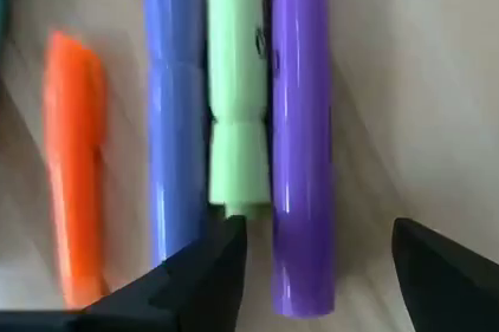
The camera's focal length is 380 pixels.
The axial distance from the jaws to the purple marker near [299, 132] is 0.007 m.
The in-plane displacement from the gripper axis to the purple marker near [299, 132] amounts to 0.008 m to the left and 0.029 m up.
